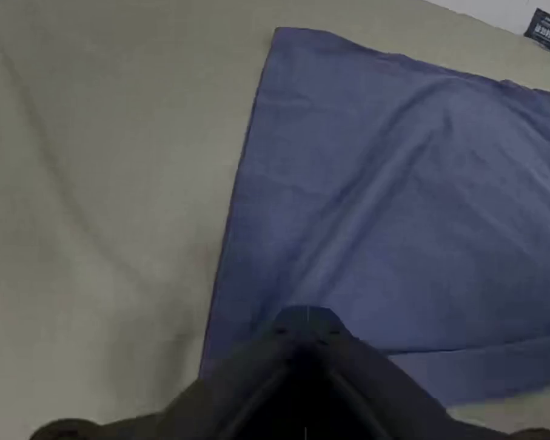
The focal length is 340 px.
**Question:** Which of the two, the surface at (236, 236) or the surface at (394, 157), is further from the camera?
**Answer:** surface at (394, 157)

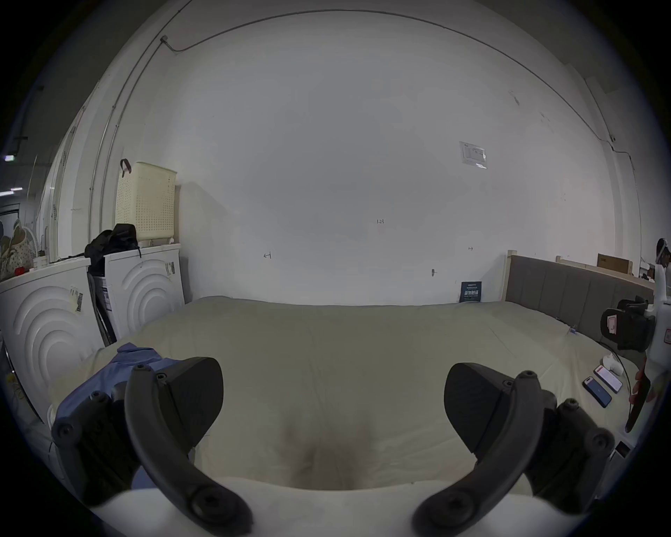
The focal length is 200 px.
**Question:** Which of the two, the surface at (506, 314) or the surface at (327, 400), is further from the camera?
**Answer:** surface at (506, 314)

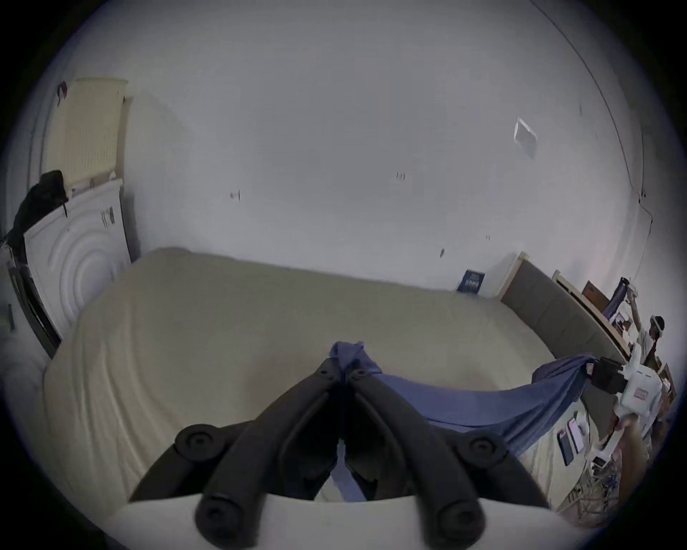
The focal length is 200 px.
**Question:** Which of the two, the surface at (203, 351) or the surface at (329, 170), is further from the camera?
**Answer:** surface at (329, 170)

